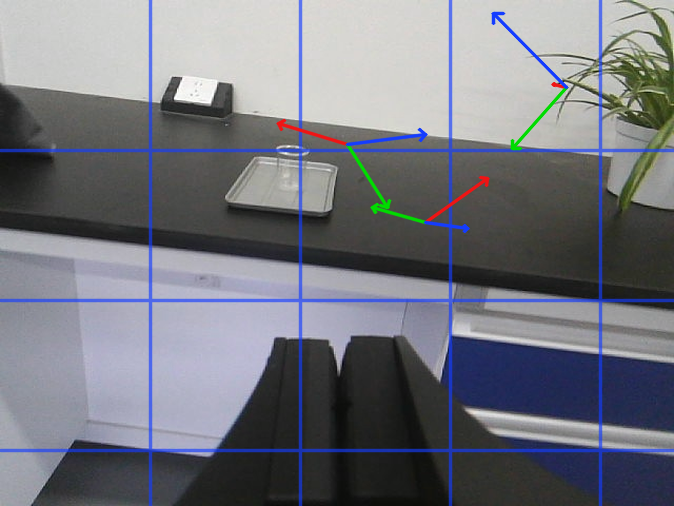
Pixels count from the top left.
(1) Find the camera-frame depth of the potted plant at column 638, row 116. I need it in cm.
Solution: about 91.1 centimeters
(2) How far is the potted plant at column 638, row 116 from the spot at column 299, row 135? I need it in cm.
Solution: about 65.2 centimeters
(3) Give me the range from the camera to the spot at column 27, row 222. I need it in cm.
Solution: about 62.7 centimeters
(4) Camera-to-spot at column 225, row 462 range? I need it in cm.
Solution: about 7.6 centimeters
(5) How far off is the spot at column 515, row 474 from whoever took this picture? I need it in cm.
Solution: about 7.1 centimeters
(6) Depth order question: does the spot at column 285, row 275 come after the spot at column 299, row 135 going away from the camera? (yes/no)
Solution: no
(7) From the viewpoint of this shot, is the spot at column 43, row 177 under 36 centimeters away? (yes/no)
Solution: no
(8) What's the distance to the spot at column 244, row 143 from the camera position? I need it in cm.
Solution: about 102.9 centimeters
